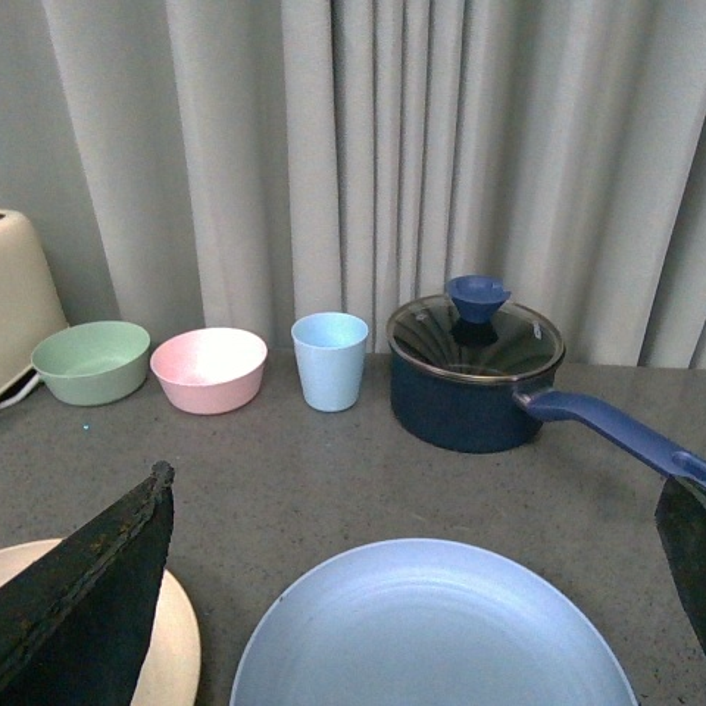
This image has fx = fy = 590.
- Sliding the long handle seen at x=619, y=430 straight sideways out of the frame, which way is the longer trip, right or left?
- left
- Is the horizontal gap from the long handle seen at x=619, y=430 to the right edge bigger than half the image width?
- no
